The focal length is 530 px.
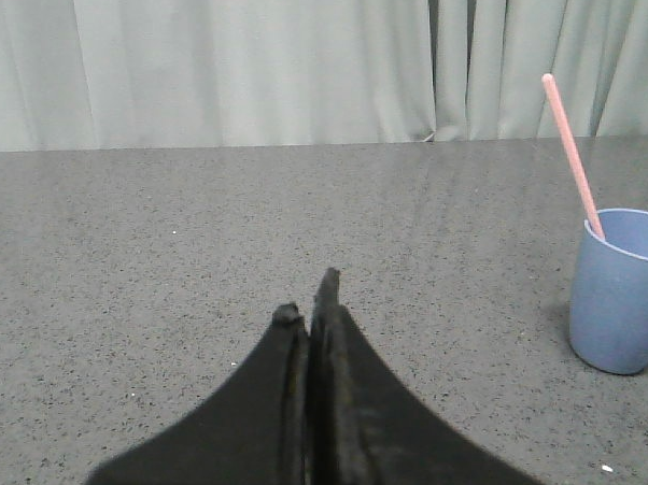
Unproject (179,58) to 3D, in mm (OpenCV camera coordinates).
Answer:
(-206, -261, 741)

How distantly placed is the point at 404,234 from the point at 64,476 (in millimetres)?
386

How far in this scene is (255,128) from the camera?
2.681ft

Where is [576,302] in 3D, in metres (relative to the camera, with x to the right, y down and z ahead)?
(0.186, 0.044, 0.397)

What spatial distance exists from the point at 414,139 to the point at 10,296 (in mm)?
615

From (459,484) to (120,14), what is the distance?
0.775 metres

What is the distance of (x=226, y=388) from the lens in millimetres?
83

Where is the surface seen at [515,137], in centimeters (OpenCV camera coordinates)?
(31.7, -17.6, 88.0)

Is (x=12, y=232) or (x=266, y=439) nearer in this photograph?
(x=266, y=439)

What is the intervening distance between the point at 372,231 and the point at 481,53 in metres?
0.397

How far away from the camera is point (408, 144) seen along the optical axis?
844 millimetres

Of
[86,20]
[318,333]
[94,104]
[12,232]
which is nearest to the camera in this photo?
[318,333]

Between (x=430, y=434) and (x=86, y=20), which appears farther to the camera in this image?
(x=86, y=20)

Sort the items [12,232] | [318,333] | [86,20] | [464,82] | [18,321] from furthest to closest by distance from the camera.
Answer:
[464,82], [86,20], [12,232], [18,321], [318,333]

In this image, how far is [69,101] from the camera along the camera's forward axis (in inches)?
29.73

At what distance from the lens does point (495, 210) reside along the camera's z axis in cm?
63.7

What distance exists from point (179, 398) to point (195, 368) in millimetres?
29

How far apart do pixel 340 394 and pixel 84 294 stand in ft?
1.464

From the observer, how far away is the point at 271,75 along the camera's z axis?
0.783 metres

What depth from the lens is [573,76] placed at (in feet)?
2.780

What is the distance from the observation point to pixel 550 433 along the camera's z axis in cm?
35.0

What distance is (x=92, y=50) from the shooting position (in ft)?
2.356

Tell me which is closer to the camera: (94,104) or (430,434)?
(430,434)
